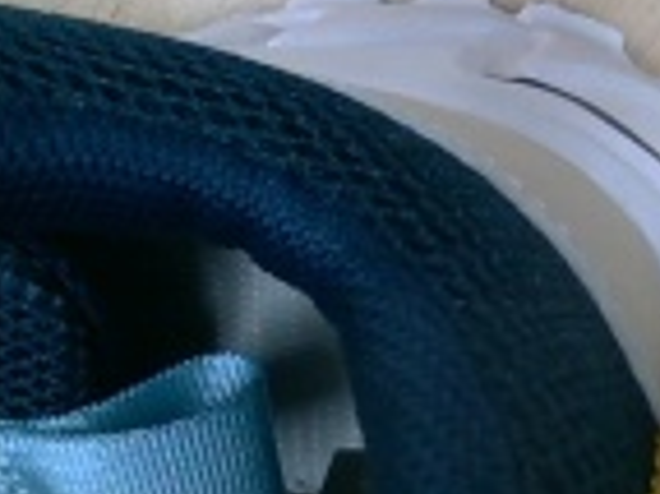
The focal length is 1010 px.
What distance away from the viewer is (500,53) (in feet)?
0.414

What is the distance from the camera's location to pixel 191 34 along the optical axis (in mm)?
145

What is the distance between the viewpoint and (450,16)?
0.129 meters

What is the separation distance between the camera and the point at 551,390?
2.82 inches

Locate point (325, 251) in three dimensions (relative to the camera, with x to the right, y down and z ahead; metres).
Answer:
(0.000, 0.000, 0.076)

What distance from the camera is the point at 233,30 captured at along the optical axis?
0.468 ft

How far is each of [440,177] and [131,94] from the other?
2.4cm

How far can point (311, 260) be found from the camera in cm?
7.7

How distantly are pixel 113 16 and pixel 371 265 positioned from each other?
3.32 inches

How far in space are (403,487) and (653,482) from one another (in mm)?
20

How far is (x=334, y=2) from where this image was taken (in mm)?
136

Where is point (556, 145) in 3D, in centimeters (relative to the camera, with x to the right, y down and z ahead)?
(2.8, -1.3, 12.3)

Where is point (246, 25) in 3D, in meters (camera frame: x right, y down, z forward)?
(-0.010, -0.030, 0.142)

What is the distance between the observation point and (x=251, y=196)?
0.078 metres

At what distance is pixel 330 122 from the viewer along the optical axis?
0.263ft
